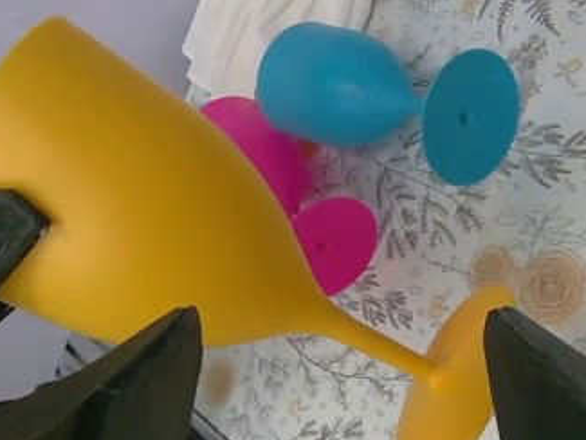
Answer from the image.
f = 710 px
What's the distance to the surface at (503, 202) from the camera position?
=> Approximately 0.393 m.
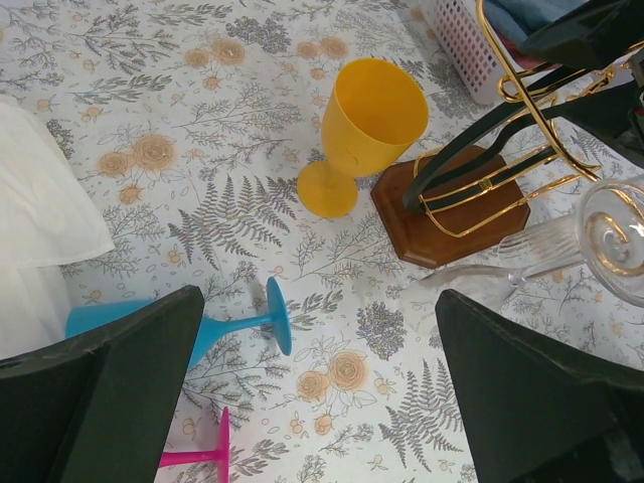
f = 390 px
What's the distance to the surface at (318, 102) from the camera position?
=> Approximately 0.504 m.
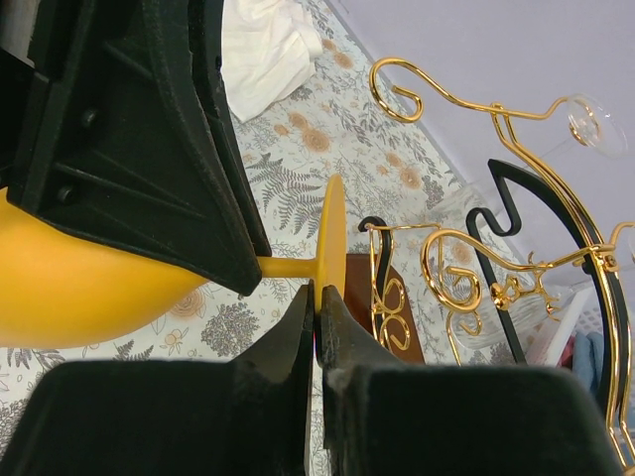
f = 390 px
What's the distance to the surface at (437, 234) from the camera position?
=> Approximately 0.217 m.
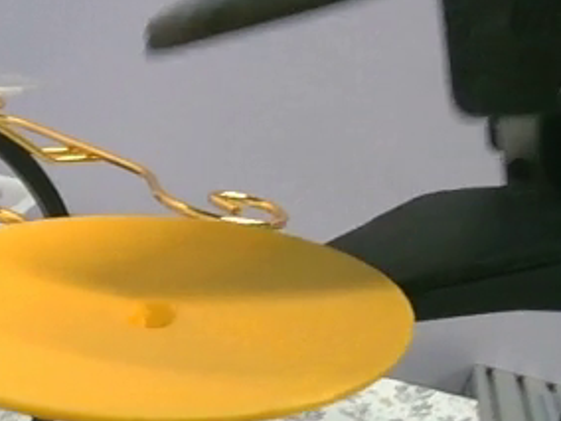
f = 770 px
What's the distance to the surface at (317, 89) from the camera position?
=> Approximately 0.771 m.
